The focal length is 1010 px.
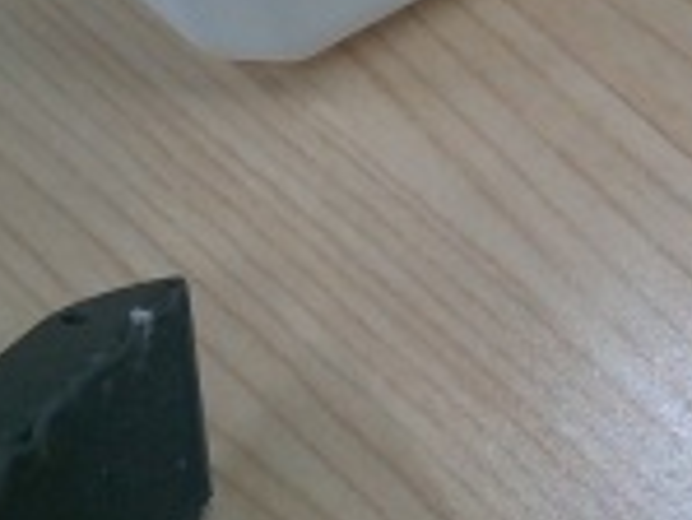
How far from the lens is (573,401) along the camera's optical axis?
0.331 feet

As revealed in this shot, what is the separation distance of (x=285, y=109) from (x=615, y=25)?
42 millimetres

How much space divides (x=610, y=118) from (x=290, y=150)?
0.125ft

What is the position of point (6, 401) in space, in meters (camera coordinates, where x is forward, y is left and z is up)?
(0.073, 0.022, -0.009)

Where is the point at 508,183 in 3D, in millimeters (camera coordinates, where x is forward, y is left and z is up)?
(115, -19, 9)

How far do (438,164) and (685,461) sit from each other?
0.044 m

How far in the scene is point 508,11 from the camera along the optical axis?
0.415ft

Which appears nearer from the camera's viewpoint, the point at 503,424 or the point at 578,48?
the point at 503,424

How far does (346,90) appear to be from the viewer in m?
0.125

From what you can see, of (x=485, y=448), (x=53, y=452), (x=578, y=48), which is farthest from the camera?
(x=578, y=48)

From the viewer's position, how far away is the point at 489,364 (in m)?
0.105

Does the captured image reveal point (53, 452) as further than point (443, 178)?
No

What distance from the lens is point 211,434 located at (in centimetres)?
10.8

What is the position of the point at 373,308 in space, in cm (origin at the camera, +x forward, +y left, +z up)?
(11.1, -0.3, -0.5)

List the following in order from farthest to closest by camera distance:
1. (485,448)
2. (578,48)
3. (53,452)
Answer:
(578,48)
(485,448)
(53,452)

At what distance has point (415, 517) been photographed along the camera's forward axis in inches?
3.90

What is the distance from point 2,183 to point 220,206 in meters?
0.026

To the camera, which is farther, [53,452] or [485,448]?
[485,448]

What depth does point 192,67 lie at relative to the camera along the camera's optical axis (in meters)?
0.131

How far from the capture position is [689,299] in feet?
0.340

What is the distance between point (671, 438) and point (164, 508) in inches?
1.89

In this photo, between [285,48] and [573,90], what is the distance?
0.034 m

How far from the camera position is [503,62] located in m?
0.123
